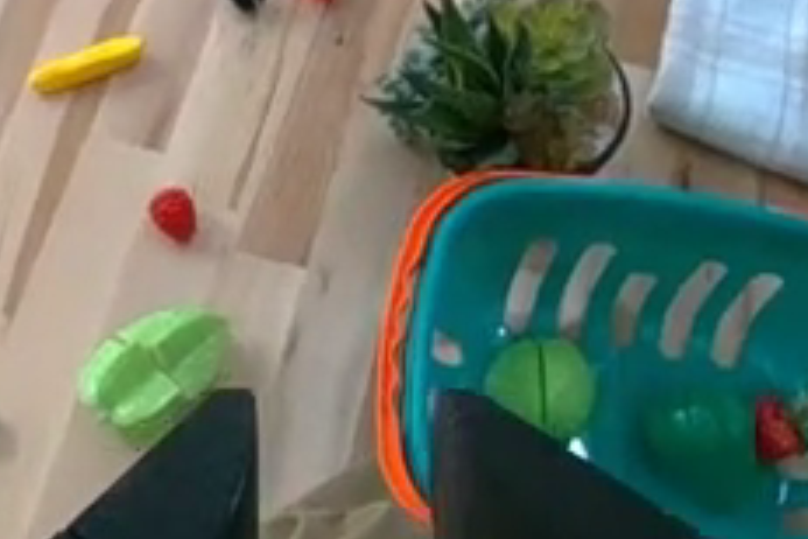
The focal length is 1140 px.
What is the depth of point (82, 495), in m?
0.538
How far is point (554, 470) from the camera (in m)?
0.087
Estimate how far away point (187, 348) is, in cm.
53.4
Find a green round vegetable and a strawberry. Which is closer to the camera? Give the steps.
Green round vegetable: at (543, 376), depth: about 52.7 cm
Strawberry: at (169, 204), depth: about 58.5 cm
Compare the depths: 52.7 < 58.5
Closer to the camera: green round vegetable
